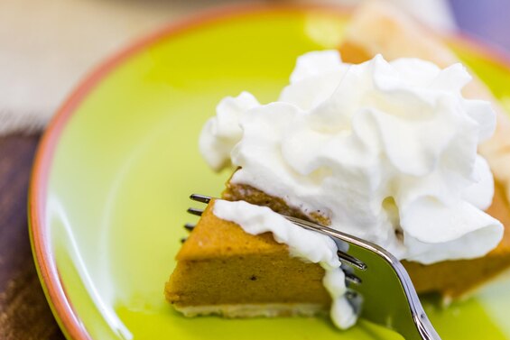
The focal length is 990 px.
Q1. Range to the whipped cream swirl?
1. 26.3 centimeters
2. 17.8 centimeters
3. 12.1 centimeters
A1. 1

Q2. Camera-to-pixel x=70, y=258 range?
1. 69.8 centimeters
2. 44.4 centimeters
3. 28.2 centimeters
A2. 3

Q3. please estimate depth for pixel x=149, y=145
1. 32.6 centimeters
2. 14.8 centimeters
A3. 1

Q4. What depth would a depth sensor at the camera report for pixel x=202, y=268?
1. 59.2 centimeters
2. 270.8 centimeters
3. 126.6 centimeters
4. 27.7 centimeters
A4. 4

